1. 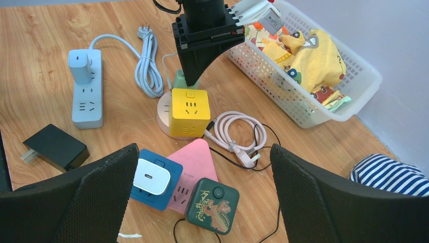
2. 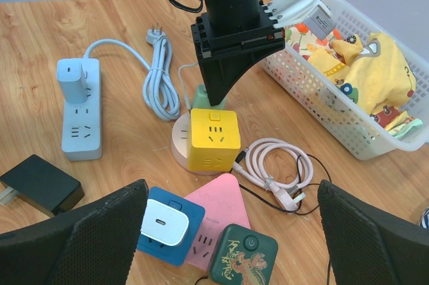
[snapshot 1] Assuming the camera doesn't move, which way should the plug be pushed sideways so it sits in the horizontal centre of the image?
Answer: Right.
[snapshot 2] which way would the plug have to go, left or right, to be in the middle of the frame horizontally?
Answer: Right.
